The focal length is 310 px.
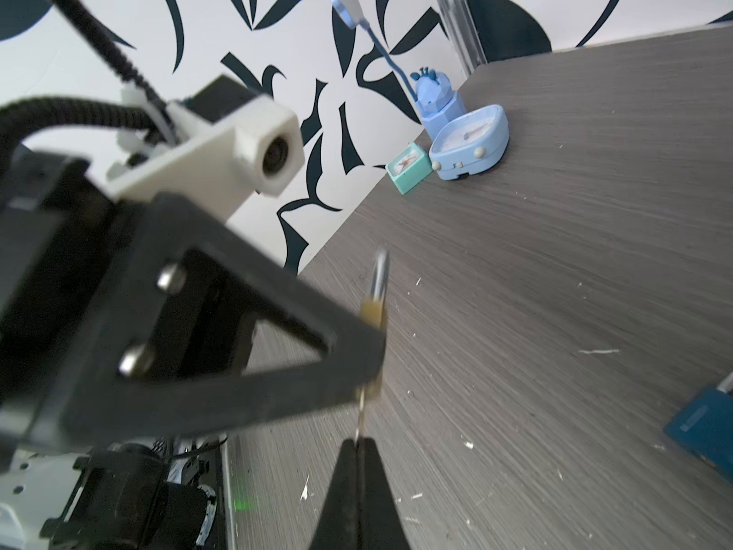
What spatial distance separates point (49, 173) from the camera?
77mm

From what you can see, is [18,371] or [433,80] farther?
[433,80]

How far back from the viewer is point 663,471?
0.590ft

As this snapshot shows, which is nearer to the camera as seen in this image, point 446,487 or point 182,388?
point 182,388

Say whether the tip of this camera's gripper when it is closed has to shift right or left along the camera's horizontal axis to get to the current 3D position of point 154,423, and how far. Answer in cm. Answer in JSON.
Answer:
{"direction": "left", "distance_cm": 4.7}

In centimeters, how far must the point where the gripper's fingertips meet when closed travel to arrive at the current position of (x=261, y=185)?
11.2

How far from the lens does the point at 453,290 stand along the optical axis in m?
0.338

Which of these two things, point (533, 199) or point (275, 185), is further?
point (533, 199)

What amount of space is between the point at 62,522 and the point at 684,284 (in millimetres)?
528

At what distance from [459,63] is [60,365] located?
0.748 metres

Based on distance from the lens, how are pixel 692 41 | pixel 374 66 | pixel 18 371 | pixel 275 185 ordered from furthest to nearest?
pixel 374 66 > pixel 692 41 > pixel 275 185 > pixel 18 371

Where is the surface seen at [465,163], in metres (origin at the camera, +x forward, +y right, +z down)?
(0.395, 0.125, -0.132)

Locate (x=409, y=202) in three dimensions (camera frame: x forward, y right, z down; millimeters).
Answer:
(477, 65, -104)

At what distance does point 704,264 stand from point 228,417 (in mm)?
310

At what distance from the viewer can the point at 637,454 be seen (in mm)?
189

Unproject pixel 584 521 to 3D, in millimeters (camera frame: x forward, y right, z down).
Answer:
(187, 131, 139)

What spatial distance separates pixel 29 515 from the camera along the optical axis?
0.251 m

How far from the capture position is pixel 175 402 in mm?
75

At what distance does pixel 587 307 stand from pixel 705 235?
8.9 centimetres

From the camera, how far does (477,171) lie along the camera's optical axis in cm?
39.9

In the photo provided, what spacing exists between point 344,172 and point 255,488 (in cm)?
50.3

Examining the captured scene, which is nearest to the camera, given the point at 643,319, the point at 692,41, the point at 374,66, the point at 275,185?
the point at 275,185

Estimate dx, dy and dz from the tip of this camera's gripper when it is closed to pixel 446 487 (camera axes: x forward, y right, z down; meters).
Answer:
(0.146, 0.065, 0.104)

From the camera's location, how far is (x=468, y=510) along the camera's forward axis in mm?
223

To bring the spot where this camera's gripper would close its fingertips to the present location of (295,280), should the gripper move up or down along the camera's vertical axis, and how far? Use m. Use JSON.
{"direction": "up", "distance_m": 0.050}

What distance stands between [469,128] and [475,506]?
1.303ft

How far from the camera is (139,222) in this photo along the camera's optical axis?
0.281 ft
